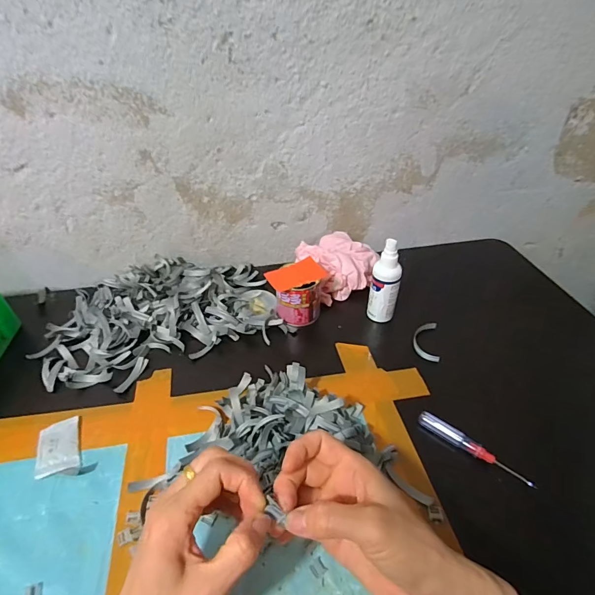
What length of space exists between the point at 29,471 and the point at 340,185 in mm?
546

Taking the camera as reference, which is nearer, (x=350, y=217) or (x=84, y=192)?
(x=84, y=192)

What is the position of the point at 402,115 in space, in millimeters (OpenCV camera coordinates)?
(156, -270, 552)

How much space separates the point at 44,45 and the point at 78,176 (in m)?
0.152

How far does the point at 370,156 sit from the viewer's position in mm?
583

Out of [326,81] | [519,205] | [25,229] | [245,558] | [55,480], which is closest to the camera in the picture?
[245,558]

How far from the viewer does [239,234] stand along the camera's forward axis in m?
0.626

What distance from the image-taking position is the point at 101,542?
0.333 metres

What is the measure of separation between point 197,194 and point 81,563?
46.2 cm

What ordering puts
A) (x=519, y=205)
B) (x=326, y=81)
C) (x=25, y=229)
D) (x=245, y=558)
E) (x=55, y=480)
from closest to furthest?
(x=245, y=558), (x=55, y=480), (x=326, y=81), (x=25, y=229), (x=519, y=205)

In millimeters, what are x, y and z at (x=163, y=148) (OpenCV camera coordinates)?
(-187, -208, 518)

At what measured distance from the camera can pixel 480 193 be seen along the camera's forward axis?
2.175ft

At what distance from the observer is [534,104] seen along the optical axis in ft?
1.904

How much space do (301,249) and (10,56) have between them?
43.1 cm

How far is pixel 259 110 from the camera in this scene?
1.672 ft

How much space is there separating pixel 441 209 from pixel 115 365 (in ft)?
1.925

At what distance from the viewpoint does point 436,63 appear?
0.516 metres

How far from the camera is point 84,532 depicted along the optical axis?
34.0cm

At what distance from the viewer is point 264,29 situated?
45.5 cm

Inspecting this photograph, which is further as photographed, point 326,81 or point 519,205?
point 519,205

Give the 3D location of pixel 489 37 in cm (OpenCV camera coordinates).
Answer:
(26.3, -35.7, 50.9)

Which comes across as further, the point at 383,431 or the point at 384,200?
the point at 384,200

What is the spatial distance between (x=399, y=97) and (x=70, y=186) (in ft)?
1.603
